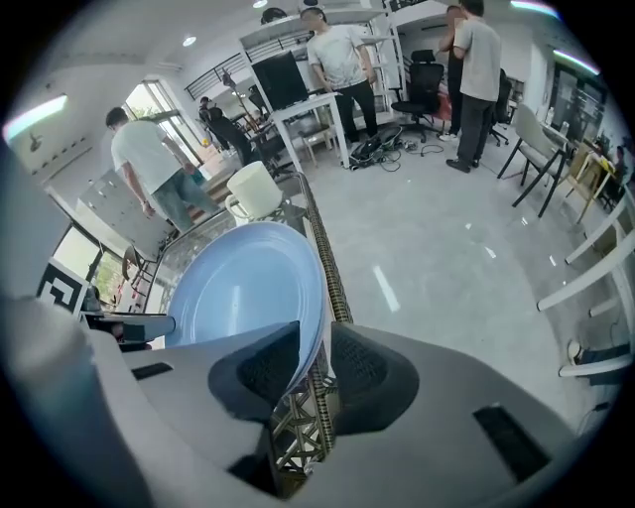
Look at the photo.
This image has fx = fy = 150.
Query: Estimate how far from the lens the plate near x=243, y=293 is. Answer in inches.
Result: About 6.2 in.
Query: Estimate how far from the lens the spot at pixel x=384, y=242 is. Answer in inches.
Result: About 37.6 in.
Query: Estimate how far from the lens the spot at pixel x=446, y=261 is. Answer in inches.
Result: About 29.9 in.
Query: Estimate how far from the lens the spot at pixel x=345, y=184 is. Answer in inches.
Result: About 53.5 in.
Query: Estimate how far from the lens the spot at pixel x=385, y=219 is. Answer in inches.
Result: About 40.9 in.
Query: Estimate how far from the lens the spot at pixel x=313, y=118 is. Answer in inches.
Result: About 62.3 in.
